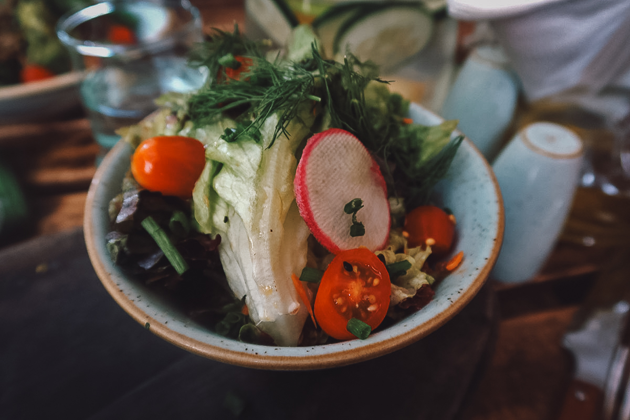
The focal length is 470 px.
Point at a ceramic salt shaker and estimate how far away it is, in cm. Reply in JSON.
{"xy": [535, 195], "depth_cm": 22.5}
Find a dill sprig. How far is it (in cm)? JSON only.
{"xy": [339, 103], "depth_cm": 17.7}
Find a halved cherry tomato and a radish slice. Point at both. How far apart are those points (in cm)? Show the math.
Halved cherry tomato: at (352, 292), depth ≈ 14.8 cm
Radish slice: at (338, 188), depth ≈ 16.3 cm
Offset in the image plane ≈ 3.3 cm
Depth offset = 16.3 − 14.8 = 1.5 cm
Distance = √(offset in the image plane² + depth offset²) = √(3.3² + 1.5²) = 3.6 cm
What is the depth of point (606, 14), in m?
0.24
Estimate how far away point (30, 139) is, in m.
0.32
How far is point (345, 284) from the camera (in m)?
0.15
